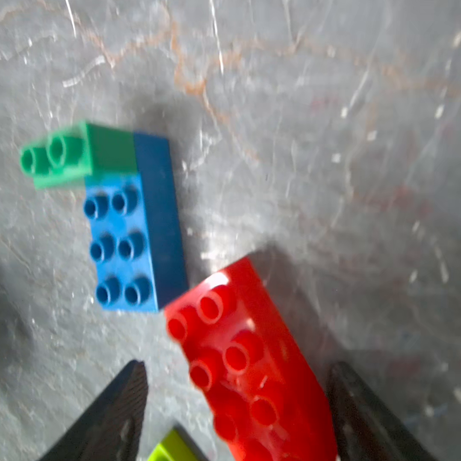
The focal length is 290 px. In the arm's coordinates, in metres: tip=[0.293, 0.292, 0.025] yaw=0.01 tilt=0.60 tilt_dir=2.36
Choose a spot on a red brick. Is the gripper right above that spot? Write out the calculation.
Red brick: pixel (246, 362)
Where the gripper would land: (244, 373)
Error right in the image ~ 0.004 m
Error up in the image ~ 0.008 m
Image right, in the arm's axes = (cos(yaw), sin(yaw)) = (cos(0.01), sin(0.01)) = (1.000, 0.010)
Image up, in the arm's axes = (-sin(yaw), cos(yaw)) = (-0.010, 1.000)
Move = error right * image right + error up * image up = 0.004 * (1.000, 0.010) + 0.008 * (-0.010, 1.000) = (0.004, 0.008) m
Target = tip + move = (0.293, 0.292) + (0.004, 0.008) = (0.297, 0.300) m
Distance to move = sqrt(0.004**2 + 0.008**2) = 0.009 m
Lined up (within 0.02 m)? 0.009 < 0.02, so yes
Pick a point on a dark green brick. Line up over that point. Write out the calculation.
Dark green brick: pixel (72, 155)
Where the gripper would land: (244, 373)
Error right in the image ~ -0.047 m
Error up in the image ~ 0.065 m
Image right, in the arm's axes = (cos(yaw), sin(yaw)) = (cos(0.01), sin(0.01)) = (1.000, 0.010)
Image up, in the arm's axes = (-sin(yaw), cos(yaw)) = (-0.010, 1.000)
Move = error right * image right + error up * image up = -0.047 * (1.000, 0.010) + 0.065 * (-0.010, 1.000) = (-0.048, 0.065) m
Target = tip + move = (0.293, 0.292) + (-0.048, 0.065) = (0.245, 0.357) m
Distance to move = sqrt((-0.048)**2 + 0.065**2) = 0.081 m
Lined up to begin with (within 0.02 m)? 0.081 >= 0.02, so no
